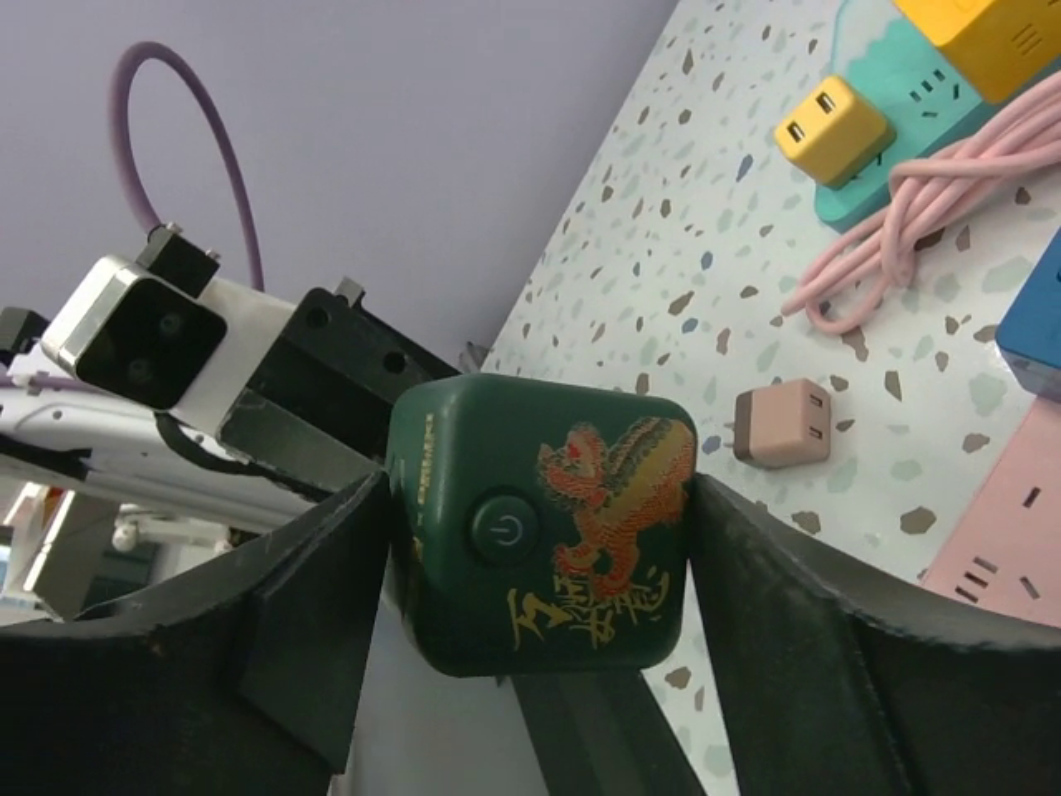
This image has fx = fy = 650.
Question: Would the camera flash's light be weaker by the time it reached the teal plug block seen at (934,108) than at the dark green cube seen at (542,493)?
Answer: yes

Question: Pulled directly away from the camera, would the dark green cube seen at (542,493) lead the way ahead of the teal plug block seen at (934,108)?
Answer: no

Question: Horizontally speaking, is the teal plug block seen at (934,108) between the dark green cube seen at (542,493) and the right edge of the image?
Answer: yes

